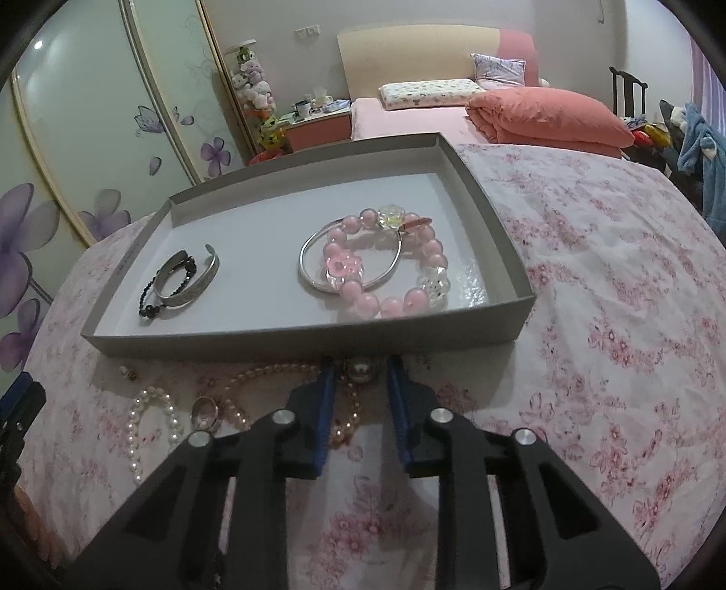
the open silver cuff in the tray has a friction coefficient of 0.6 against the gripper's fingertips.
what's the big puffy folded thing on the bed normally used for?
it looks like a quilt, which is for keeping warm in bed.

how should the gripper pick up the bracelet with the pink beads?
grip it gently by a bead or two and lift slowly so the string doesn't get stretched or snapped.

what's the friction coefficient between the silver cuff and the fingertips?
it's 0.6.

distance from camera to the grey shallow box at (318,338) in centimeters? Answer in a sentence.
The grey shallow box at (318,338) has a depth from the camera of 12cm.

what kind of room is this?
it looks like a bedroom, with a bed in the background.

